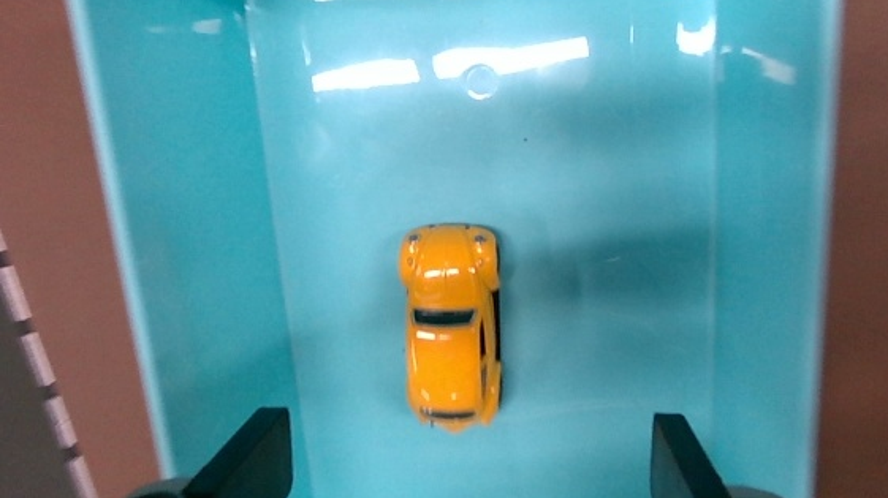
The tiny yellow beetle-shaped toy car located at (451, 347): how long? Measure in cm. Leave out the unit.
9.8

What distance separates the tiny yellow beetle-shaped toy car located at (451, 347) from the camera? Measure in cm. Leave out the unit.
27.9

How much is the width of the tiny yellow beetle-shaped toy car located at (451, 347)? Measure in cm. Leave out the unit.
4.5

